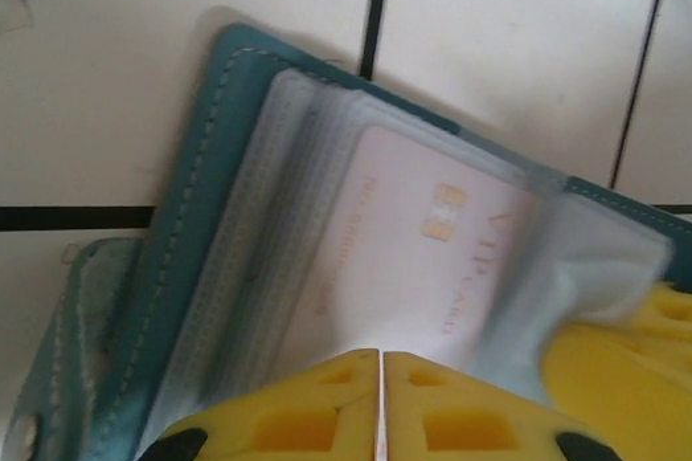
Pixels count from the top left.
How far is the gold chip seen at (438, 232) from where the picture was taken?
Answer: About 0.108 metres.
how far left or right do the fingers have to go to be in line with the gold chip seen at (438, 232)
Answer: Roughly 0.012 metres to the right for the gold chip seen at (438, 232).
Up or down in my own frame, to aim at the gold chip seen at (438, 232)?
Answer: Should be up.
